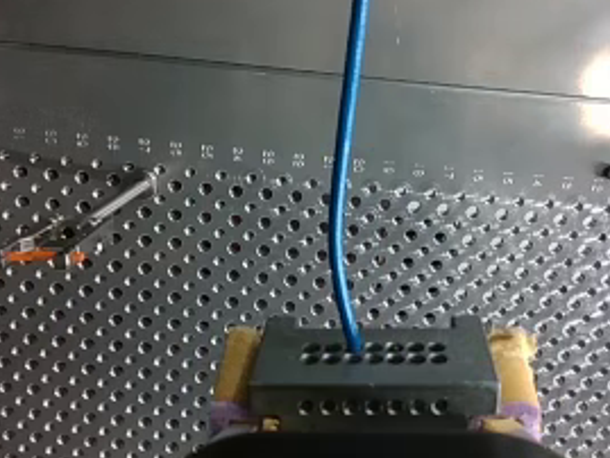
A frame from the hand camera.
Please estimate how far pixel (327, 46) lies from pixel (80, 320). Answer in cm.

Just about 25.6 centimetres.

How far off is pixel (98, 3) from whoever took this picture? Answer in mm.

437 millimetres.

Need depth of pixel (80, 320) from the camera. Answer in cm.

Depth: 49.7 centimetres.

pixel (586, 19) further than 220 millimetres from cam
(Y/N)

Y

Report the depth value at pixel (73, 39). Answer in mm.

Looks like 444 millimetres.

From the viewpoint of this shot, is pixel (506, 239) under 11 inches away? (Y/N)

N

